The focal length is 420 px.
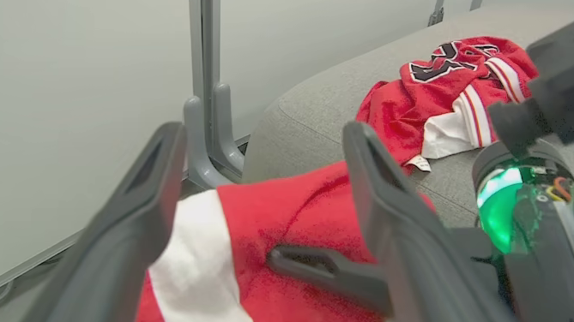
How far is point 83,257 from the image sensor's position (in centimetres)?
7.1

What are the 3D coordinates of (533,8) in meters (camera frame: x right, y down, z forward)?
(0.620, -0.382, 1.022)

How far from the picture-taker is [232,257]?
0.167 m

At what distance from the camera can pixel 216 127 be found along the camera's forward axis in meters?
0.877

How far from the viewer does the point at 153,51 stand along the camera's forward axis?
67.2 centimetres

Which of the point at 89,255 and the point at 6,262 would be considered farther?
the point at 6,262

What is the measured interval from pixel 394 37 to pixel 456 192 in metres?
1.039

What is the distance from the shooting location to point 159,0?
0.638 metres

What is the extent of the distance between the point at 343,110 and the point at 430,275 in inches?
19.41

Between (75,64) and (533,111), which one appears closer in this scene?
(533,111)

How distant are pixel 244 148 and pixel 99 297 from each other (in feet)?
3.056

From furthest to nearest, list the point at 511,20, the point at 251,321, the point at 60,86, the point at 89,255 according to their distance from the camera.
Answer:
1. the point at 511,20
2. the point at 60,86
3. the point at 251,321
4. the point at 89,255

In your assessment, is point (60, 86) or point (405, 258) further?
point (60, 86)

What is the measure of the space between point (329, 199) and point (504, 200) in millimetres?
72

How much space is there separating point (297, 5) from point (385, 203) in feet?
2.981

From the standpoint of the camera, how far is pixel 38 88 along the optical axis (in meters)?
0.555

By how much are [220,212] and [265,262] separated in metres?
0.026

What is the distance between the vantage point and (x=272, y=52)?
920 millimetres

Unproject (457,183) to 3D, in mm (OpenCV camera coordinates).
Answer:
(176, 23, 446)

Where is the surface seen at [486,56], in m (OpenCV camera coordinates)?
(0.244, -0.128, 0.505)

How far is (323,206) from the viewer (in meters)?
0.179

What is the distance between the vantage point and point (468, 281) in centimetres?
6.6

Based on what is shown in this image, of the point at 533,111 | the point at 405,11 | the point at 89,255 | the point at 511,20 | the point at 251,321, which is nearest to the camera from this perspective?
the point at 89,255
